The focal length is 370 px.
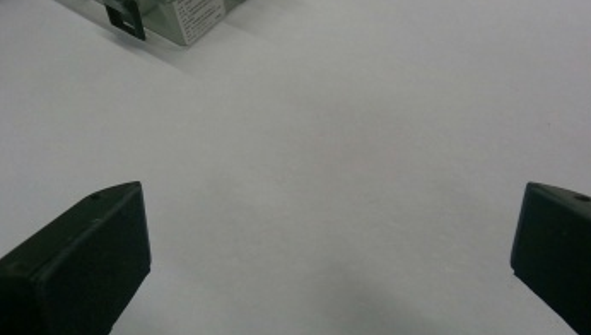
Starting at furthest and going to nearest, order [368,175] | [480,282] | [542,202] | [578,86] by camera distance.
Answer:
[578,86] → [368,175] → [480,282] → [542,202]

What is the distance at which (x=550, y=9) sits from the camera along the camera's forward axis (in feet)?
0.756

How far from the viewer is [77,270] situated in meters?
0.063

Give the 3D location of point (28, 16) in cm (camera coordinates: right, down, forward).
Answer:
(-17.8, -10.1, 24.7)

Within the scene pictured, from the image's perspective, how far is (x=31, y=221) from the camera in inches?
6.59

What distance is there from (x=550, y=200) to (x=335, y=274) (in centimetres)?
8.7

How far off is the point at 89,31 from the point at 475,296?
26.0 centimetres

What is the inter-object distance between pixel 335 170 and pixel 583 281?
0.111m

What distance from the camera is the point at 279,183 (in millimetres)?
173

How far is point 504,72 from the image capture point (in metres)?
0.205

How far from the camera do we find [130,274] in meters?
0.080

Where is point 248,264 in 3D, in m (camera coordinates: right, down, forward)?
(-0.020, 0.040, 0.154)

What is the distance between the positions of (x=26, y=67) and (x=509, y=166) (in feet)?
0.893

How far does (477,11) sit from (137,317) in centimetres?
25.0

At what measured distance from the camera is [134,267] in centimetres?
8.2

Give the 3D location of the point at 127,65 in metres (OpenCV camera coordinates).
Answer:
(-0.099, -0.060, 0.218)

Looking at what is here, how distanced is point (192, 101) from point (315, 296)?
12.1 cm

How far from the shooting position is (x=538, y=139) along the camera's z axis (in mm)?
181

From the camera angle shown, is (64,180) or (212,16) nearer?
(64,180)

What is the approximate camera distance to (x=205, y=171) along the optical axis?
7.02 inches

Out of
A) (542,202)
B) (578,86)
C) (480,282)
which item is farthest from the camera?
(578,86)

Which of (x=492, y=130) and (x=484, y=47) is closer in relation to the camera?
(x=492, y=130)
